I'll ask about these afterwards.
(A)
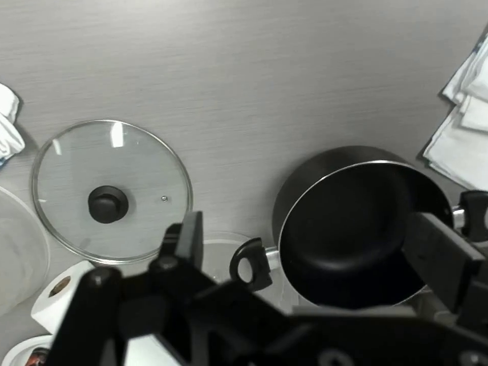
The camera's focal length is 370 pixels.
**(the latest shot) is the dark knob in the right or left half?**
left

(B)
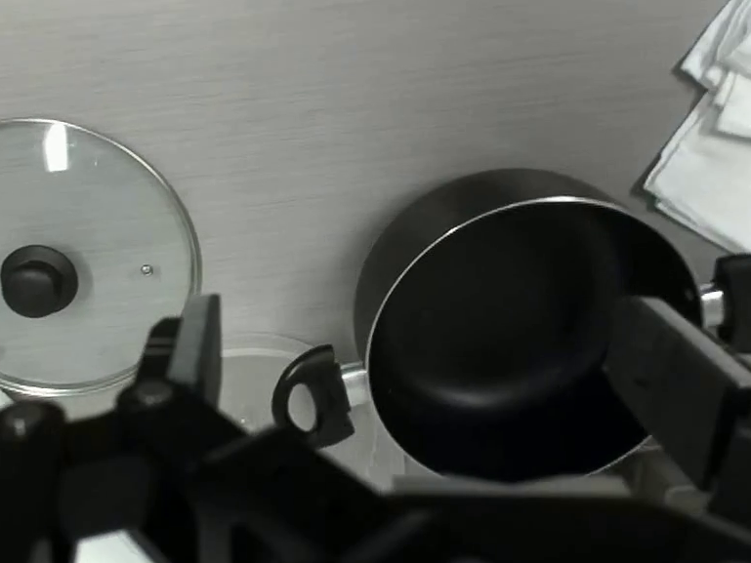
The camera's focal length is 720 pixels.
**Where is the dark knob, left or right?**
left

